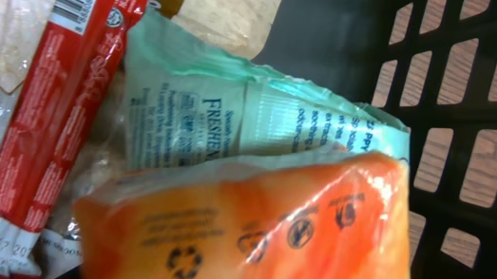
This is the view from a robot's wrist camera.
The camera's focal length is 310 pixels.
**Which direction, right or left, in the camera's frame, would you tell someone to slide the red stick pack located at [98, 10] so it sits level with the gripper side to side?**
right

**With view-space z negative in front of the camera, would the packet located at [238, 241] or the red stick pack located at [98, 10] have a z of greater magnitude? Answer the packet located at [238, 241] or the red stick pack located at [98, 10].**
the red stick pack

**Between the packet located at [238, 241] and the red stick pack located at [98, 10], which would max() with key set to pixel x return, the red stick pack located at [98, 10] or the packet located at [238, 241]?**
the packet

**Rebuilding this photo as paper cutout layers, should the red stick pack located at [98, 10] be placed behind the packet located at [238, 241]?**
yes

